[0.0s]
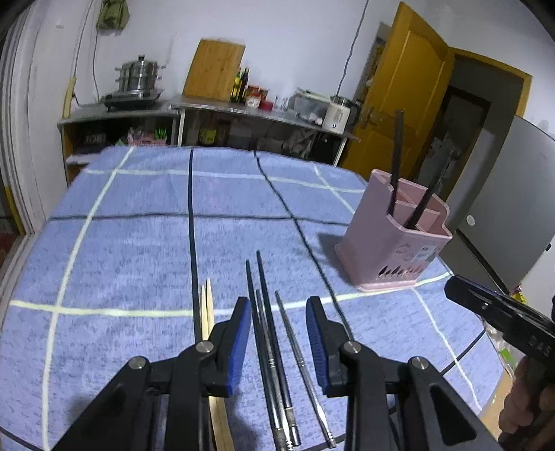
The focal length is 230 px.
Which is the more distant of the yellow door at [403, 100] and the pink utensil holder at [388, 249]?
The yellow door.
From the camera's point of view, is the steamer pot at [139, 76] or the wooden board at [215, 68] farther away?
The wooden board.
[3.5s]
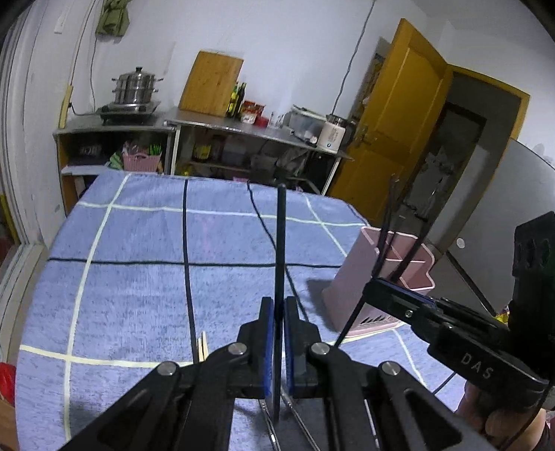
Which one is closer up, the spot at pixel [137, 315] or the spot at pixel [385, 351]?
The spot at pixel [137, 315].
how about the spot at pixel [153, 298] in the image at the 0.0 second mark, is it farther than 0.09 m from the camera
Yes.
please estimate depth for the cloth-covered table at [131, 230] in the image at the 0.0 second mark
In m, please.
0.261 m.
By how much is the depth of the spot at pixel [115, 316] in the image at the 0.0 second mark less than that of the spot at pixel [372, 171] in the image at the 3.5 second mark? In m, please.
1.528 m.
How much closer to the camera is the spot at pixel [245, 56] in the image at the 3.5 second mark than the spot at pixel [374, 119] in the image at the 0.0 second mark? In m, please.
0.192 m.
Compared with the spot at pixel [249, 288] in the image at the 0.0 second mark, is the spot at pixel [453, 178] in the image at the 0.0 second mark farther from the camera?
Yes.
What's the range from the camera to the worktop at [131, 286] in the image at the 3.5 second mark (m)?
0.258 m.
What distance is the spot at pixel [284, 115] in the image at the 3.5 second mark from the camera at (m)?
1.571 m.
